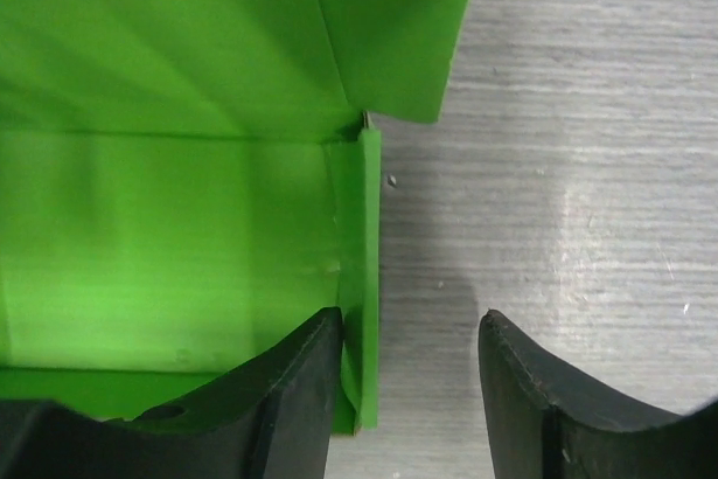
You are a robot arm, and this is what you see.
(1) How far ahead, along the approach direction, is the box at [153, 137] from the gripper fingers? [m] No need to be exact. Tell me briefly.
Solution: 0.04 metres or so.
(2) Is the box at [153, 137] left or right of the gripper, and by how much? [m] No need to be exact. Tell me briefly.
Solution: Looks like 0.07 metres left.
